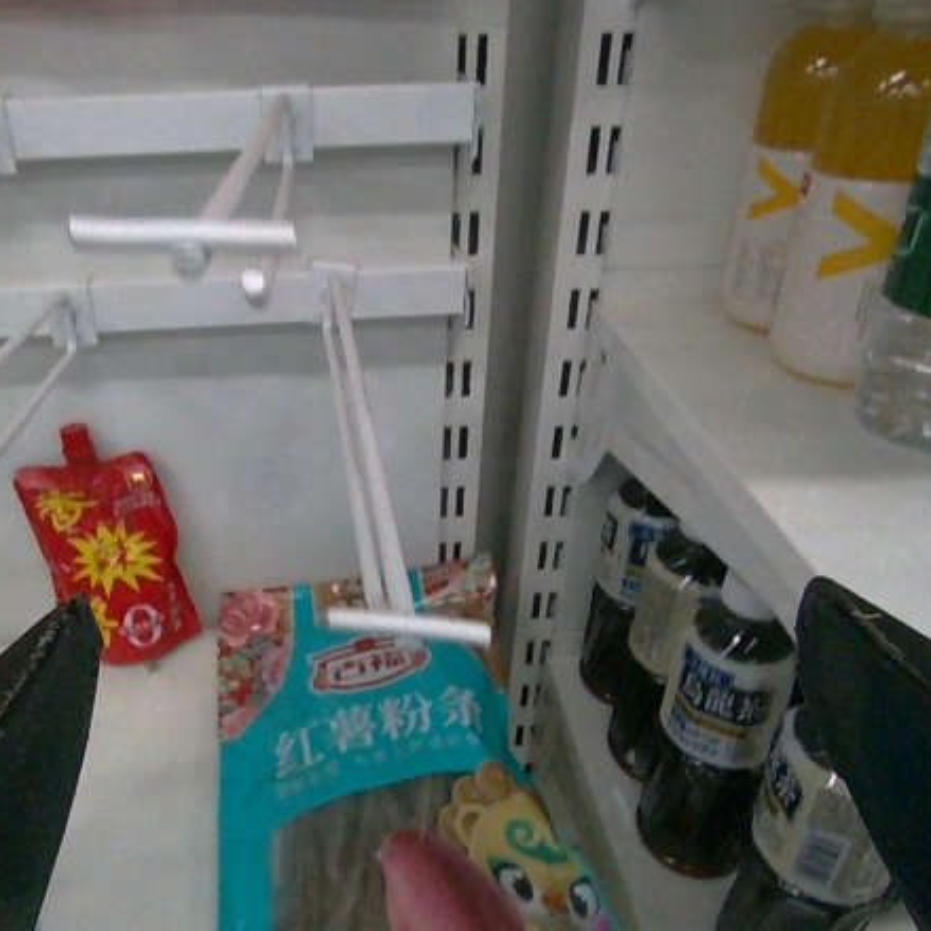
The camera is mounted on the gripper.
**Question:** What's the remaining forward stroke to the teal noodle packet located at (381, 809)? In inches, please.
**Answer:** 8.4 inches

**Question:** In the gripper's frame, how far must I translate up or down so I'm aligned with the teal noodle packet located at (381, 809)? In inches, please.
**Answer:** 12.8 inches down

